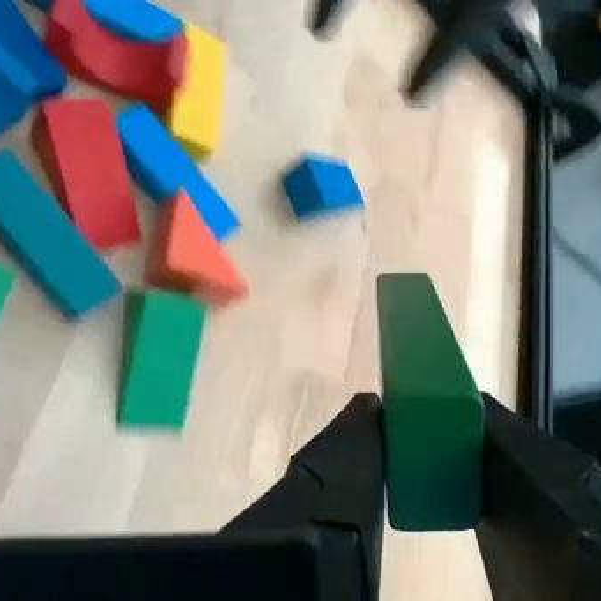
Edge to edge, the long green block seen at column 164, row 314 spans 3 centimeters.
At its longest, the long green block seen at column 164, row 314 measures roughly 6 centimeters.
